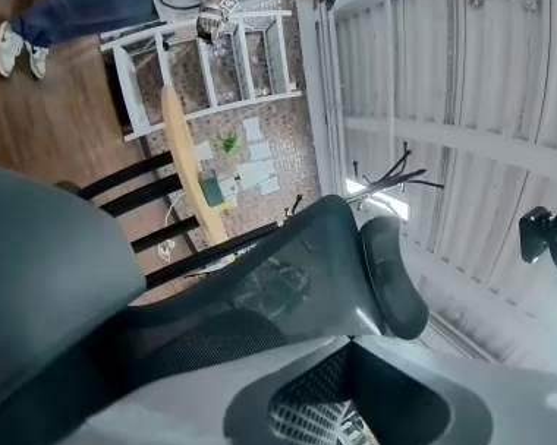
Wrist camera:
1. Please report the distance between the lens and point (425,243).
It's about 2.39 m away.
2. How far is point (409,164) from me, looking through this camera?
2.22 m.
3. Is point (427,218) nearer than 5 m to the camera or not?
Yes.
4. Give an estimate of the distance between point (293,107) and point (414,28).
Estimated: 1.76 m.
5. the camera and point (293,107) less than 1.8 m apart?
No.
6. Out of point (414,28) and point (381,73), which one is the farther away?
Point (381,73) is more distant.
